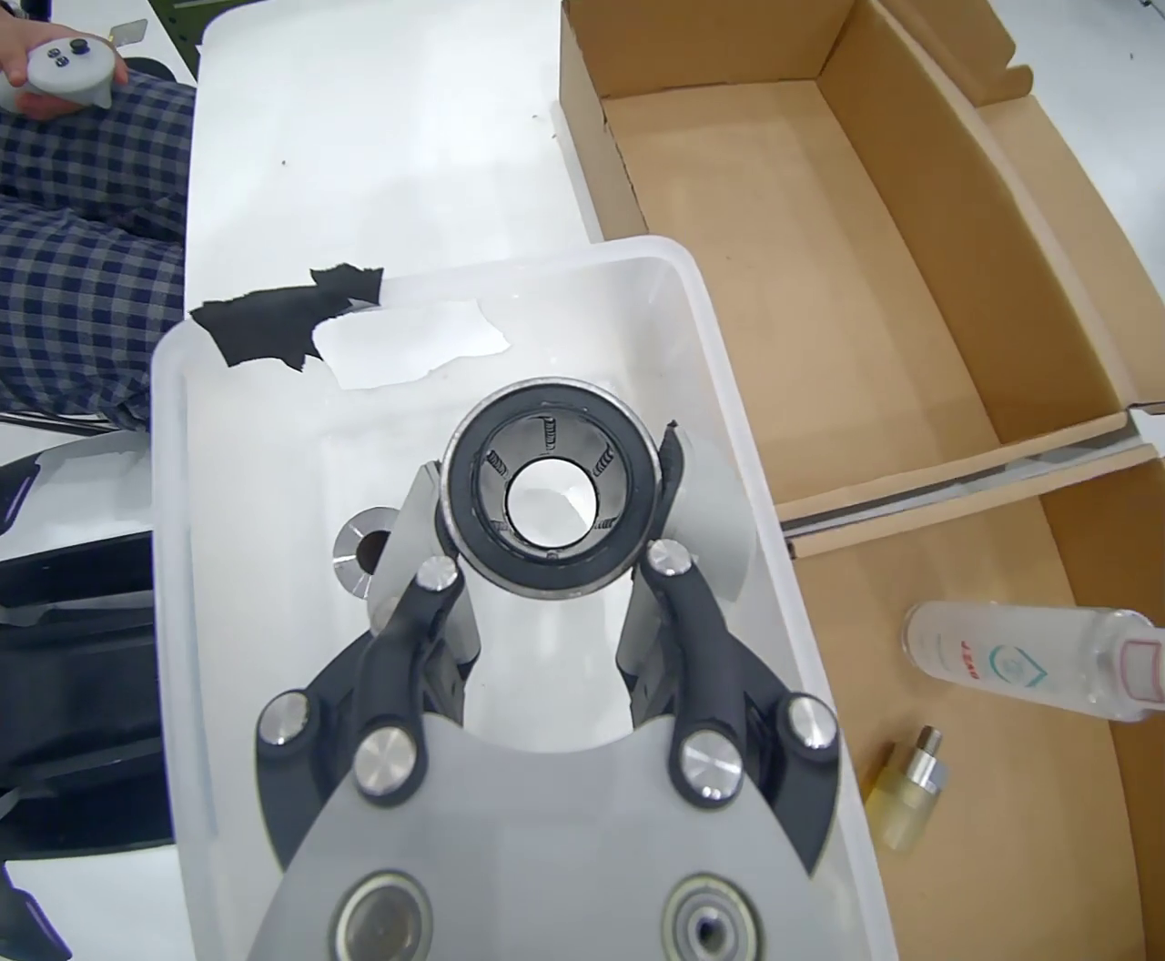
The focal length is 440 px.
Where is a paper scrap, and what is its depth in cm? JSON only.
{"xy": [409, 339], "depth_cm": 17.8}
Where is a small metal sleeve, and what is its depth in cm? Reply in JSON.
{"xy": [364, 551], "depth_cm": 17.9}
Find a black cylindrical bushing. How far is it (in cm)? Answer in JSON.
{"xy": [552, 499], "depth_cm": 23.2}
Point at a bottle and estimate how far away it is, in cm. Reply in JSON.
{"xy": [1020, 662], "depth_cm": 15.4}
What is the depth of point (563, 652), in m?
0.214
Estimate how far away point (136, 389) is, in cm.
36.8
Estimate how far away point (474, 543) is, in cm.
10.4
